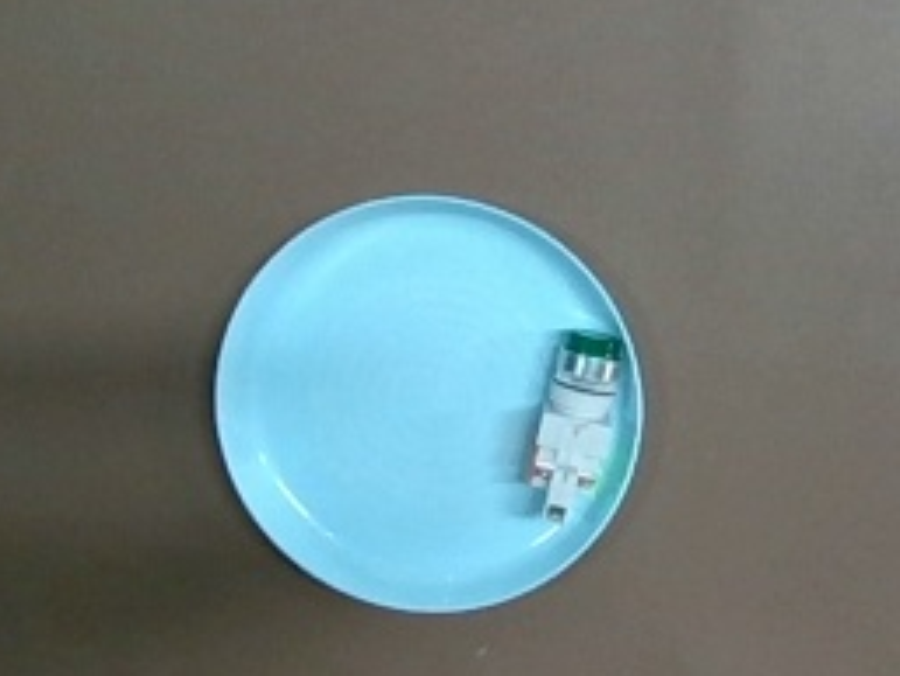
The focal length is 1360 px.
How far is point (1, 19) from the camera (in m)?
0.570
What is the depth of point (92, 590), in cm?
61.9
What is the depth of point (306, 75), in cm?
57.6
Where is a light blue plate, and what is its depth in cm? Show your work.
Location: (379, 380)
Endpoints: (218, 404), (639, 404)
Size in the image = 639 - 218 = 421 px
Physical size ≈ 18.4 cm
Depth = focal length * physical size / size in the image = 1360 * 18.4 / 421 = 59.4 cm
